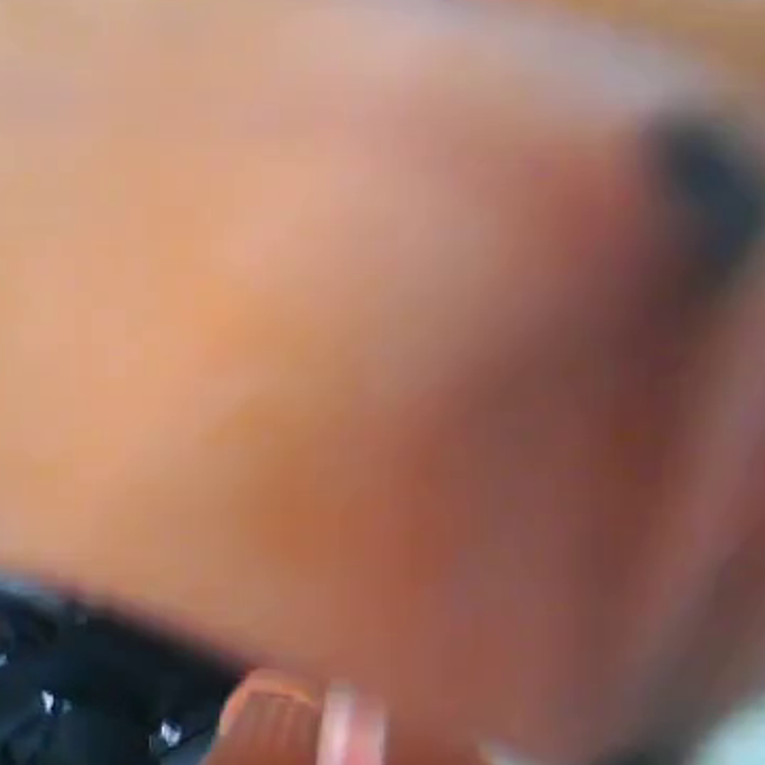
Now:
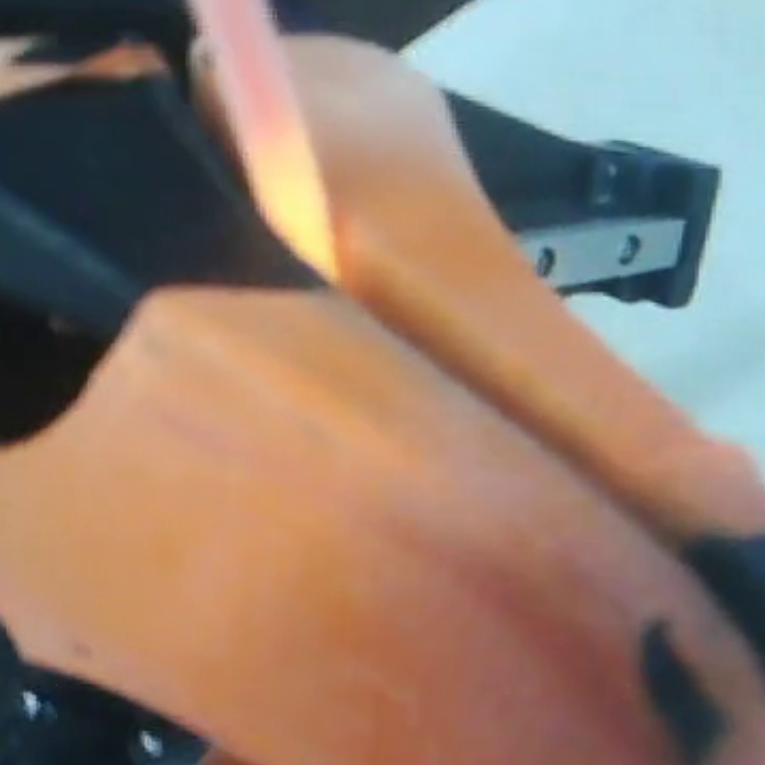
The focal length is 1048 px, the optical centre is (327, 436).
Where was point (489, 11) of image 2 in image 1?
out of view
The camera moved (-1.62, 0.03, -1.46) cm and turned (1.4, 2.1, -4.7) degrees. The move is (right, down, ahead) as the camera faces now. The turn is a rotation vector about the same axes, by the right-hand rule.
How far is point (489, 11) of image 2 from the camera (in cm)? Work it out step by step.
In image 1: out of view, so can't triangulate
Depth ~ 72.1 cm
